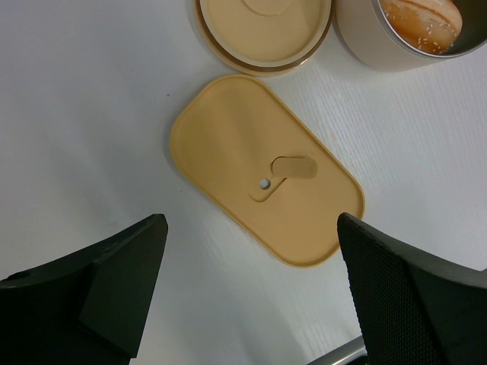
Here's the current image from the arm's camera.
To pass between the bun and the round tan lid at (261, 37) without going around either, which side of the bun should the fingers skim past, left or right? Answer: Left
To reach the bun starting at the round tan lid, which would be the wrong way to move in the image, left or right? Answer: Left
